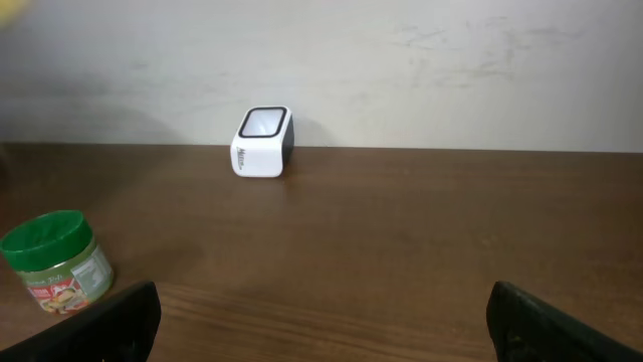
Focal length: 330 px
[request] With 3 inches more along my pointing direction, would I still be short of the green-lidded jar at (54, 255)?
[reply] Yes.
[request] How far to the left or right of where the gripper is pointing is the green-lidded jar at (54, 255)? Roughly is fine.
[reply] Left 9 inches.
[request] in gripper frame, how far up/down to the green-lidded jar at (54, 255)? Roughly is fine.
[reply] Down 4 inches.
